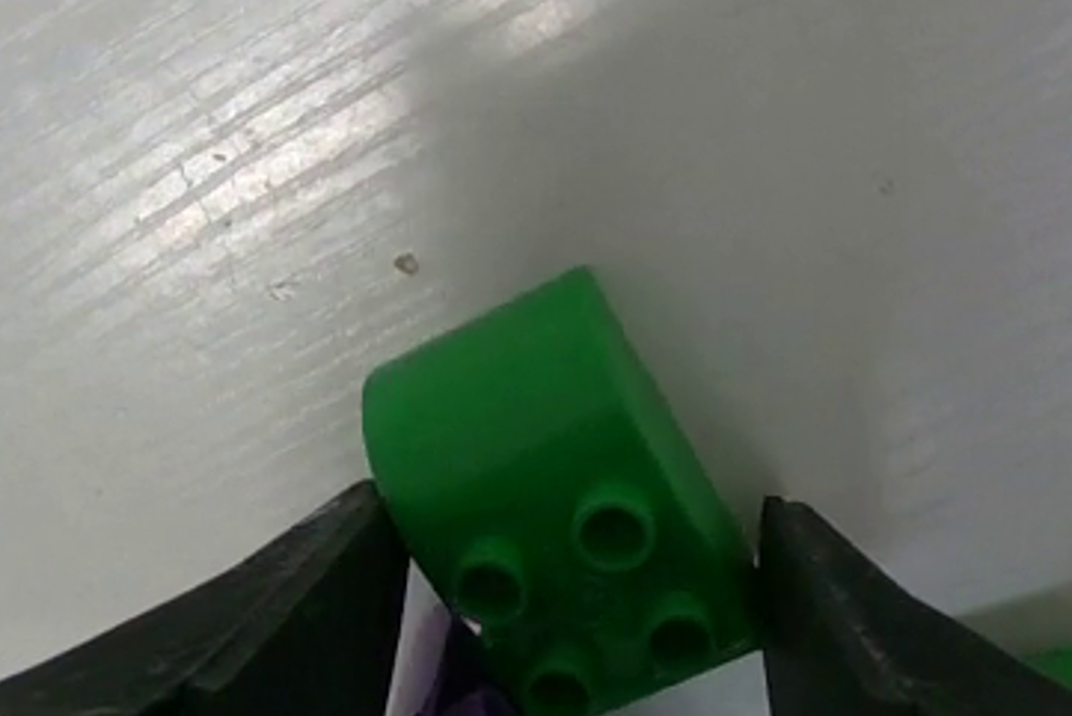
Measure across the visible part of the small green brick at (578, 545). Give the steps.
Actual size ≈ 4.7 cm
Endpoints: (466, 326), (651, 689)
Size in pixels = √((651 - 466)² + (689 - 326)²) = 407 px
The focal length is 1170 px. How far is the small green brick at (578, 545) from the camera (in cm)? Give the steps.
Depth = focal length × actual size / size in pixels = 1170 × 4.7 / 407 = 13.5 cm
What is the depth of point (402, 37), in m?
0.133
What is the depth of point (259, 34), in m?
0.133
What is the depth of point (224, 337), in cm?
14.8
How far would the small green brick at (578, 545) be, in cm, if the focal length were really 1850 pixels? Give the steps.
Depth = focal length × actual size / size in pixels = 1850 × 4.7 / 407 = 21.4 cm
